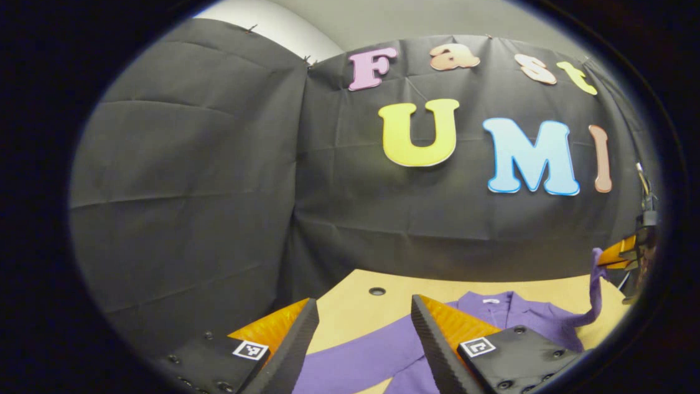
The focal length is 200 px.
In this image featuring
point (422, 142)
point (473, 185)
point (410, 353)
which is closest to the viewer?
point (410, 353)

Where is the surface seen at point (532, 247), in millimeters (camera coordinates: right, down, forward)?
(696, 207, 497)

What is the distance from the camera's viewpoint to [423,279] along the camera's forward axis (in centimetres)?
66.3

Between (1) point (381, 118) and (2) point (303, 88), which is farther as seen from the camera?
(2) point (303, 88)

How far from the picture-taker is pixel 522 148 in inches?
21.04

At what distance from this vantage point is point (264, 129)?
1020 millimetres

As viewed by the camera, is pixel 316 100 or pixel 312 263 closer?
pixel 312 263

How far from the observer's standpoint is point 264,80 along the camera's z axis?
99.4 cm

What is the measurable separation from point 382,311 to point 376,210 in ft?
1.631

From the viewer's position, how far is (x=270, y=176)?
3.440 ft

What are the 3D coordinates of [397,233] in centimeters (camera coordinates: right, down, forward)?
(19.9, 17.0, 79.7)

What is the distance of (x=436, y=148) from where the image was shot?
2.468 feet

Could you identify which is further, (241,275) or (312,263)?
(312,263)

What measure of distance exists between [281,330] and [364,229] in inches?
31.82

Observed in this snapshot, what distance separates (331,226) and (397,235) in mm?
347

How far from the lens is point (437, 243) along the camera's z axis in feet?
2.309

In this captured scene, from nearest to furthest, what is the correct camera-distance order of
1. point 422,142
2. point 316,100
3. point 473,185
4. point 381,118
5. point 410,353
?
point 410,353 < point 473,185 < point 422,142 < point 381,118 < point 316,100

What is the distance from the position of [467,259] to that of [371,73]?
4.159 feet

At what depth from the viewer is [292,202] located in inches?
45.69

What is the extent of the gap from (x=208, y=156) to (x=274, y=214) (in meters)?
0.508

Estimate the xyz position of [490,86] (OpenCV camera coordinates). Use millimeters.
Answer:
(643, -612, 622)

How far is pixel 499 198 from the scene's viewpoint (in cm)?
58.9

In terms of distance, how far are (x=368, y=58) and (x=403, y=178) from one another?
1.041 meters
